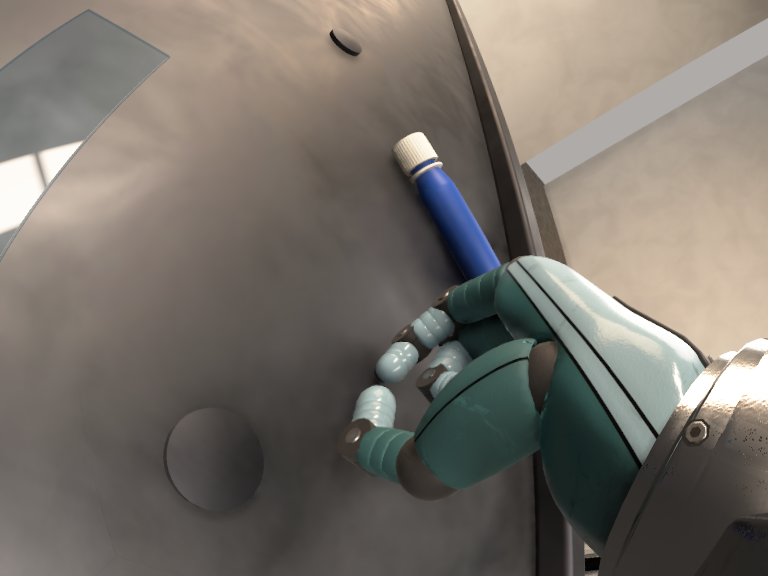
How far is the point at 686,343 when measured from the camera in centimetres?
6.1

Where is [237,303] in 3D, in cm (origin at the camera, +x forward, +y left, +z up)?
(12.0, 4.6, -0.5)

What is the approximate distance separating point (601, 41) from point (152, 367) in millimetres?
3514

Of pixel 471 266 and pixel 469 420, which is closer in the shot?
pixel 469 420

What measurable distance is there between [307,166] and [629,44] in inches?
138.77

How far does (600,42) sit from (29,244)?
352.3 cm

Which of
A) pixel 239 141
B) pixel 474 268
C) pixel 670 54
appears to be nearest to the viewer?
pixel 239 141

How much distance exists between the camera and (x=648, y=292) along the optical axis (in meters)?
2.857

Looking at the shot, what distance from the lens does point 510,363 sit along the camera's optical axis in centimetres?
7.7

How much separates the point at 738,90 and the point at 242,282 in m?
4.892

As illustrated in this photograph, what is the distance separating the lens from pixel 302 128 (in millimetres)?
179

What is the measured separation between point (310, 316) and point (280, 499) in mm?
64

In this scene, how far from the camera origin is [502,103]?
301.6 centimetres

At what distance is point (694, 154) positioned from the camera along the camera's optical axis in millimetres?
2877

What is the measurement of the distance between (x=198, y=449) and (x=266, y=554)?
0.037 m

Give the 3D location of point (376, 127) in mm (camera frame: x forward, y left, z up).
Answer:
(231, 5, 99)

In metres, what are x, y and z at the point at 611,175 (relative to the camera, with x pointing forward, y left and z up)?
(3.623, -2.408, 1.191)

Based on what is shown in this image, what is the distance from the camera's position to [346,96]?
0.729 feet

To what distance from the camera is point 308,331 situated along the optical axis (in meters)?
0.136

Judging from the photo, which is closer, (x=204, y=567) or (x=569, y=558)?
(x=204, y=567)

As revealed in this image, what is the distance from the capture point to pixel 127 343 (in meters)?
0.090

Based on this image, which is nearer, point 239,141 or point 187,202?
point 187,202

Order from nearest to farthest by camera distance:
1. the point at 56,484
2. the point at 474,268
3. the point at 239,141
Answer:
the point at 56,484, the point at 239,141, the point at 474,268
